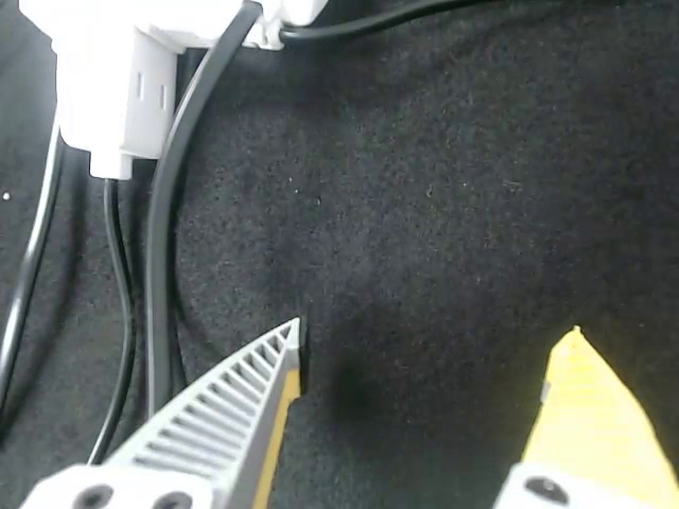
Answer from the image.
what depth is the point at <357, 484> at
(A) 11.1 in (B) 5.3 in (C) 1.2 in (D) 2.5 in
(B) 5.3 in
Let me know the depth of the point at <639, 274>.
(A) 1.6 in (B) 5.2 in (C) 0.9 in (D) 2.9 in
(B) 5.2 in
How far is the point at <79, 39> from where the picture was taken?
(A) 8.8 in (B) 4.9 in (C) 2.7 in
(B) 4.9 in
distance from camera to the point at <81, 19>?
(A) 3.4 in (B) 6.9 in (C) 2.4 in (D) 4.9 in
(D) 4.9 in
